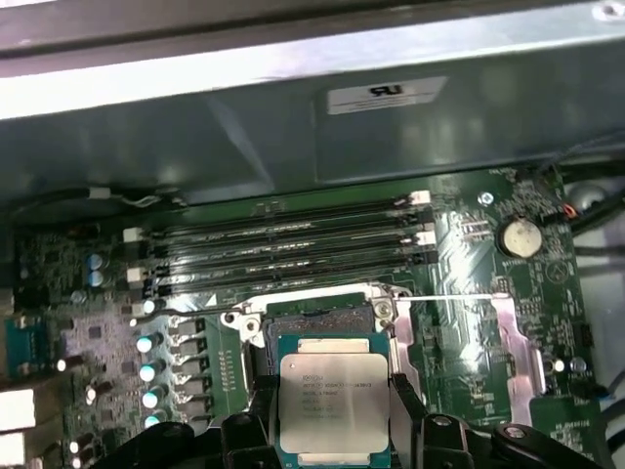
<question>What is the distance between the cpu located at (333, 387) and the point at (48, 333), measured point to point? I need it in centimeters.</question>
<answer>As the crow flies, the cpu located at (333, 387) to the point at (48, 333) is 16.4 cm.</answer>
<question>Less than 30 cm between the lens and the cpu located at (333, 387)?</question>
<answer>Yes</answer>
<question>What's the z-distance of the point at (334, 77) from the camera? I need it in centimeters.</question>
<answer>From the lens, the point at (334, 77) is about 6.7 cm away.</answer>
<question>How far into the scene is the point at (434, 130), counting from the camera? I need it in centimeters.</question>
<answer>The z-distance from the camera to the point at (434, 130) is 14.0 cm.</answer>
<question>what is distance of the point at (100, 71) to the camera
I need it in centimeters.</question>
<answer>The estimated depth of the point at (100, 71) from the camera is 6.4 cm.</answer>
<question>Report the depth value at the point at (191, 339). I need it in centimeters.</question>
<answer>The camera is separated from the point at (191, 339) by 20.4 cm.</answer>
